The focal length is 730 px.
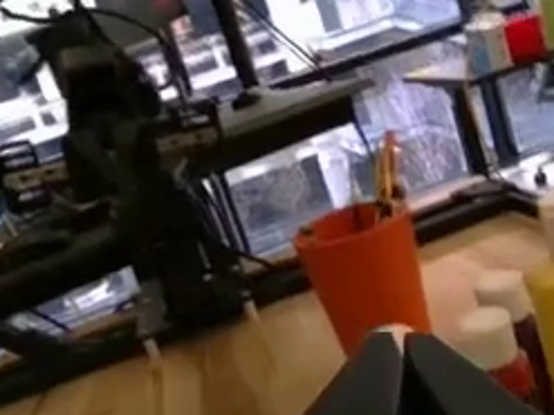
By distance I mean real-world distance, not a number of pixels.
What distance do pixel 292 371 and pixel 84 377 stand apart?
25.7 centimetres

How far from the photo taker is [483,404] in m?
0.076

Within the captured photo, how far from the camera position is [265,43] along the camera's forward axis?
377.8 centimetres

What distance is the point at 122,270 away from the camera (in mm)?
1091

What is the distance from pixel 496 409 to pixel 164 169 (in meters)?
0.573

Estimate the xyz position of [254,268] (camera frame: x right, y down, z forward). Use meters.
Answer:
(-0.025, 0.073, 0.881)

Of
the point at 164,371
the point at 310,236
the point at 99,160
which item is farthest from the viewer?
the point at 164,371

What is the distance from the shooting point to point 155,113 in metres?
0.656

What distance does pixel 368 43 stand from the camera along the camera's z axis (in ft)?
12.623

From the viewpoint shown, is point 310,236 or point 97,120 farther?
point 97,120

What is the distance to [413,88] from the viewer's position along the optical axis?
12.678ft

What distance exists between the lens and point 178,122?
0.618 m

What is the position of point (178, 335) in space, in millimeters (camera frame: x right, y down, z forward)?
(-100, 133, 761)

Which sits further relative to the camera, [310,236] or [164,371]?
[164,371]

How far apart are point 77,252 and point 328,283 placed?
2.167 feet

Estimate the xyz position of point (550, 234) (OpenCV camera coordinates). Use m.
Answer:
(0.106, 0.010, 0.273)

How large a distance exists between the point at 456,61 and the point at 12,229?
1.967 metres

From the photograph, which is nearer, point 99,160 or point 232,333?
point 99,160

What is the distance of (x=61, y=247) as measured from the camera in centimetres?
107.1

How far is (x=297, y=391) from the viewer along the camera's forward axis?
553 millimetres

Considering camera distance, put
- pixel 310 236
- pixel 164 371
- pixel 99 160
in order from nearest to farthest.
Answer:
pixel 310 236, pixel 99 160, pixel 164 371

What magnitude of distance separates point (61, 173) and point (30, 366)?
0.880ft

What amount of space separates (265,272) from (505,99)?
130.04 inches
